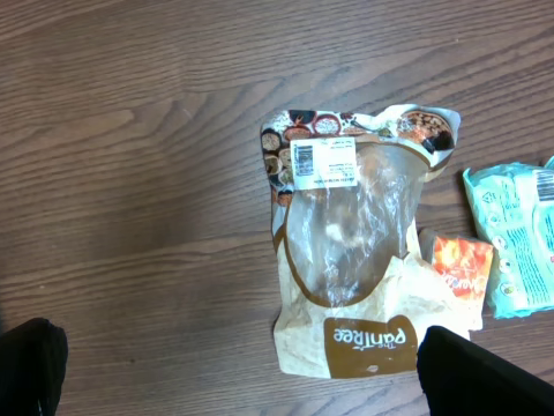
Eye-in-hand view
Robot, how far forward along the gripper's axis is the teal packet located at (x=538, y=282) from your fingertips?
Roughly 165 mm
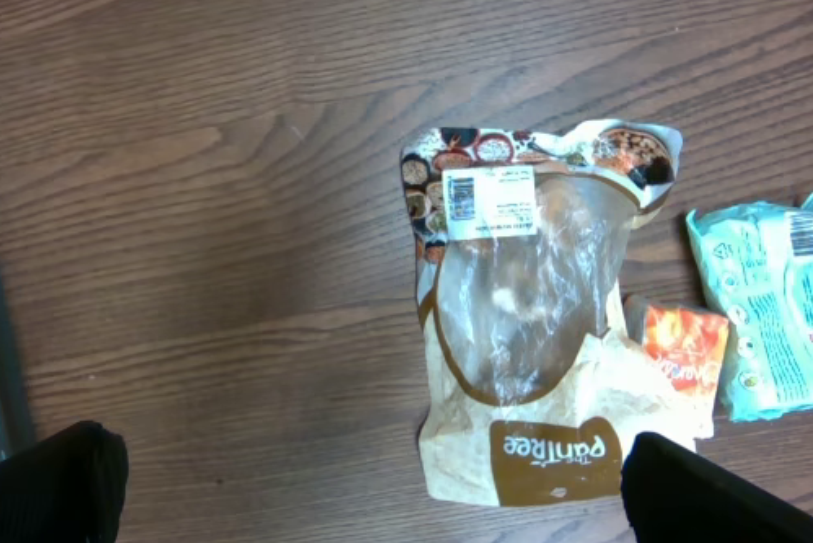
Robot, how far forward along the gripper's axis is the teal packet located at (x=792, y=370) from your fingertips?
Roughly 165 mm
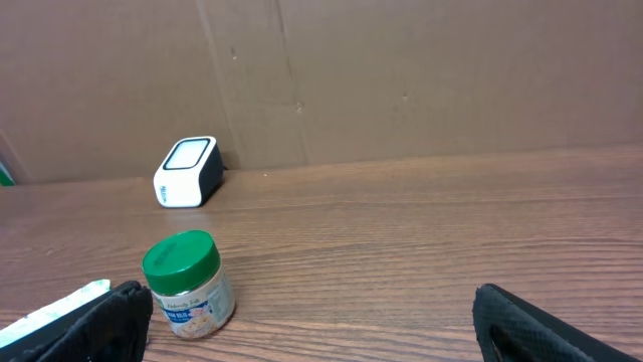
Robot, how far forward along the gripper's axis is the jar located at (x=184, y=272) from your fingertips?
Roughly 148 mm
